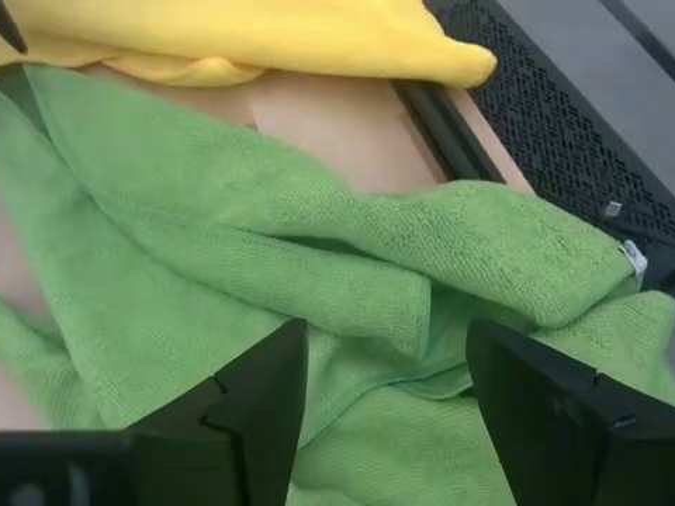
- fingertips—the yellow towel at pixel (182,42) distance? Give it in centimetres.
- 25.7 centimetres
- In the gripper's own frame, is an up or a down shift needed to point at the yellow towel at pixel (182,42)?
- Up
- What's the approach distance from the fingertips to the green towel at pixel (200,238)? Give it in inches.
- 4.5 inches
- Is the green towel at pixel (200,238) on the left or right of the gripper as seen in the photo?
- Left
